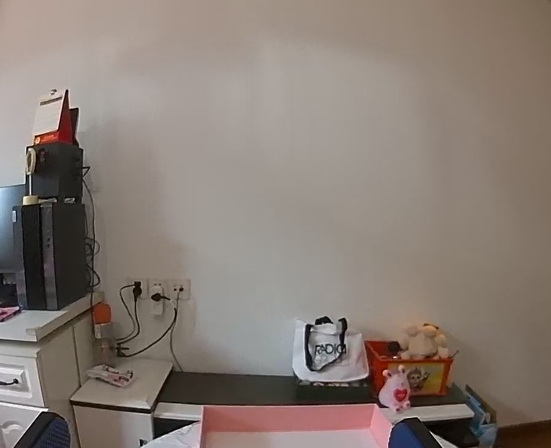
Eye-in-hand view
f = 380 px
the point at (415, 135) depth estimate (m) = 1.7
closer: the point at (338, 375) or the point at (503, 301) = point at (338, 375)
the point at (239, 371) camera distance (m) = 1.6
